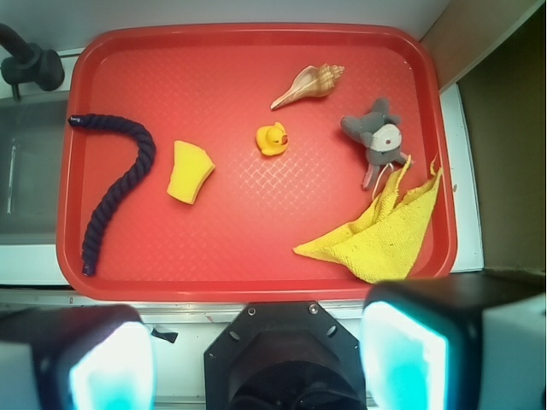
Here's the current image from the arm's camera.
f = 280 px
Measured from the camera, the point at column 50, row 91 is thirty-one centimetres away.
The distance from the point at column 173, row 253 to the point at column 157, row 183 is seven centimetres.
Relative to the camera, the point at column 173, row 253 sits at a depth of twenty-eight centimetres.
